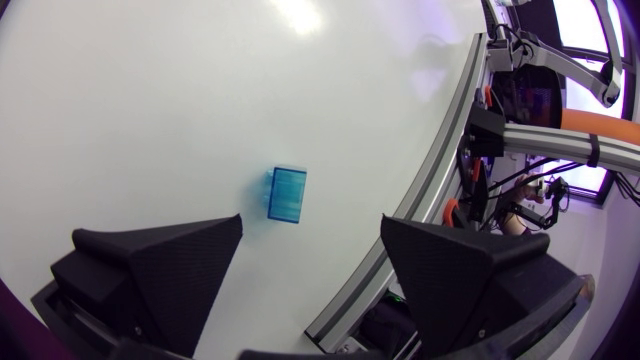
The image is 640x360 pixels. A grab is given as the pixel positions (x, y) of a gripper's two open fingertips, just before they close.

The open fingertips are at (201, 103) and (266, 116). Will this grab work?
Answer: No

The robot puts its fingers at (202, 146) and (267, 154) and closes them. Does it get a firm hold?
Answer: No

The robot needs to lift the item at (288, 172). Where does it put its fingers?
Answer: [[222, 192], [314, 185]]

